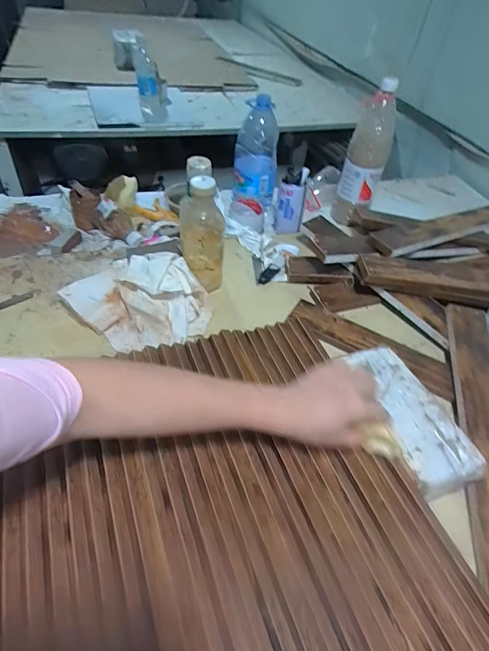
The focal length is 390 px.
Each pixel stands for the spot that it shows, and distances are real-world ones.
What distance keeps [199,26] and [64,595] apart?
2.37 m

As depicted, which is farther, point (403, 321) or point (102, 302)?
point (403, 321)

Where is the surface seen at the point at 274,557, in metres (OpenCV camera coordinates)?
(0.030, 0.233, 0.387)

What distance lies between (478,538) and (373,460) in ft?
0.50

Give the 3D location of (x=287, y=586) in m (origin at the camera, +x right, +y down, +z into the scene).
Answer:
(0.041, 0.252, 0.372)

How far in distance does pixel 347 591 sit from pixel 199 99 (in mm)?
1606

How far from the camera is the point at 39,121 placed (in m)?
1.20

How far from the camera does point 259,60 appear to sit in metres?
1.85

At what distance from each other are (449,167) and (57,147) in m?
1.30

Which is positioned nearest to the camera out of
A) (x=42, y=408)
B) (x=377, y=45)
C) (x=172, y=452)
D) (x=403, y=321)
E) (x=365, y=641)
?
(x=42, y=408)

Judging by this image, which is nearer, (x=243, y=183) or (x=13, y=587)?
(x=13, y=587)

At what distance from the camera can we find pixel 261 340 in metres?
0.59

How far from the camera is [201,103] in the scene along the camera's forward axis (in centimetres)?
148.3

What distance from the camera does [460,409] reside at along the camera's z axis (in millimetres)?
565

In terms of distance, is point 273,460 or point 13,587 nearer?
point 13,587

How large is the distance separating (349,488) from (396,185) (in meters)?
0.98

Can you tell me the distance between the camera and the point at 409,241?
747mm

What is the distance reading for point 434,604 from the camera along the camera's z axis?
371 mm

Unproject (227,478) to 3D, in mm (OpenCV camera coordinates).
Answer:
(-19, 173, 435)

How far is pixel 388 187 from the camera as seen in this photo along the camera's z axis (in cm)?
113.5

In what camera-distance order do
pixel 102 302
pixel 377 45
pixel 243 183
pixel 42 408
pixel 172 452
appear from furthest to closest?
pixel 377 45 → pixel 243 183 → pixel 102 302 → pixel 172 452 → pixel 42 408

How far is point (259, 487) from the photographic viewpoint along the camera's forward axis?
43.1cm

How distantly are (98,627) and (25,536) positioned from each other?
111mm
